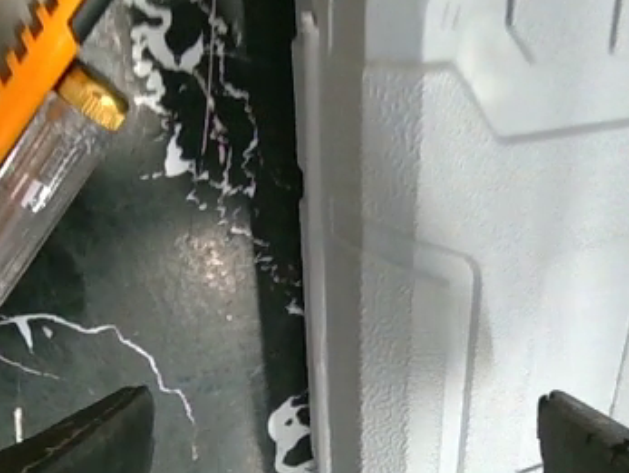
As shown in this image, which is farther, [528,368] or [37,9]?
[528,368]

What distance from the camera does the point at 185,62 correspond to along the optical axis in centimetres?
15.9

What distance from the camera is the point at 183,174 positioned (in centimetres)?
16.7

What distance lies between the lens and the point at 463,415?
0.163 m

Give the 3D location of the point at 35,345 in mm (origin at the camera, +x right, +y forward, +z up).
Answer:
(-65, 167, -26)

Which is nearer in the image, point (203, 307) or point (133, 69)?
point (133, 69)

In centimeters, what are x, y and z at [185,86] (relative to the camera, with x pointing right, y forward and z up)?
(-2.8, 16.0, 3.2)

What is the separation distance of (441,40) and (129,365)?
4.31 inches

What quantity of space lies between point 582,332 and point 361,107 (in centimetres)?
8.4

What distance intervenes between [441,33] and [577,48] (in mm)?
30

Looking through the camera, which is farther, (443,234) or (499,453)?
(499,453)

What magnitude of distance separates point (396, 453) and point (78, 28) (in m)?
0.112

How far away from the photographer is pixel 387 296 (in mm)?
145

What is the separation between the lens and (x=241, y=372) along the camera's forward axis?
0.193 m

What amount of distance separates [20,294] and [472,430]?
0.110 metres

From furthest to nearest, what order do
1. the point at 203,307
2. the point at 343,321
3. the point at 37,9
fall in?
the point at 203,307, the point at 343,321, the point at 37,9

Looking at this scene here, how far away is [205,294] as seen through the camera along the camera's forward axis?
18.0cm

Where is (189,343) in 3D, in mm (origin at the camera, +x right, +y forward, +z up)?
(-32, 183, -28)

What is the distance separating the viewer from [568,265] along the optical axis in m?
0.158

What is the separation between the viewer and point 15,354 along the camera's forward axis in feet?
0.544

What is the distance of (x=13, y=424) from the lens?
17.2 centimetres

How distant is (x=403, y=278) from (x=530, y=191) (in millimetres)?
32

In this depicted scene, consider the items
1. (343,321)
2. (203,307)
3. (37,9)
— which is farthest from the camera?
(203,307)
